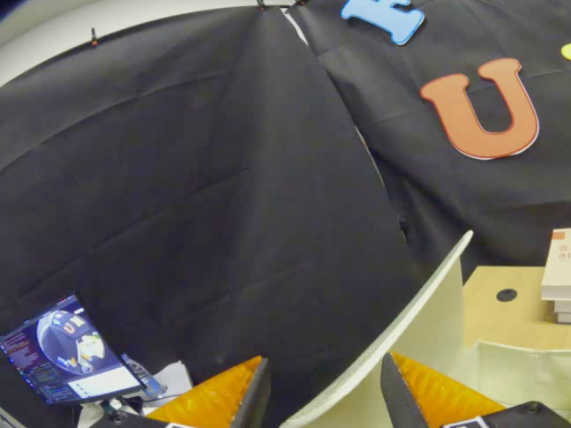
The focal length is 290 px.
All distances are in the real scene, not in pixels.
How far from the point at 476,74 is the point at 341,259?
2.495 feet

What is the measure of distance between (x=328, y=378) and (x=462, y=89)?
1111 millimetres

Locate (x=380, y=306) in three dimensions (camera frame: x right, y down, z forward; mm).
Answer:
(319, 356, 892)

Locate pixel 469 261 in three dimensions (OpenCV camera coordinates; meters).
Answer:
(0.614, 0.168, 0.815)

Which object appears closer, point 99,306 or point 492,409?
point 492,409

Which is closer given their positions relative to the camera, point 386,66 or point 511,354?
point 511,354

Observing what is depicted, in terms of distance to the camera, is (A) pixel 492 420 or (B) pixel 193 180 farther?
(B) pixel 193 180

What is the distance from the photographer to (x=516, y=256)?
0.66 metres

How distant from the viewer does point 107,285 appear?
2.260 feet

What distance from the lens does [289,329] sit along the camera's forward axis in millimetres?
804

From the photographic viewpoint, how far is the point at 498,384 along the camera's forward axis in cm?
24.3

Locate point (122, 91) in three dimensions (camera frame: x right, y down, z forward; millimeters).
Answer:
(-521, -456, 726)

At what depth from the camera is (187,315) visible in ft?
2.47

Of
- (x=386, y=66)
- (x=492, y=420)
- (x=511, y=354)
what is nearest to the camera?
(x=492, y=420)

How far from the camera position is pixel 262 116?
0.85 m

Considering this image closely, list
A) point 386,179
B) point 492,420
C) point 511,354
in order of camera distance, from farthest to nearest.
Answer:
point 386,179 > point 511,354 > point 492,420

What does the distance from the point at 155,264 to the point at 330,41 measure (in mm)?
1066

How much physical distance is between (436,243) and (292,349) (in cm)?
63.0

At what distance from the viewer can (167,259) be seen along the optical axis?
751 mm

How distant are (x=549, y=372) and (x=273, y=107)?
0.97 m

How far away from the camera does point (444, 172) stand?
2.604 ft

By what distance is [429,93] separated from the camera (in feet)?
2.38

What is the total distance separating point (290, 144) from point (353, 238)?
15.46 inches
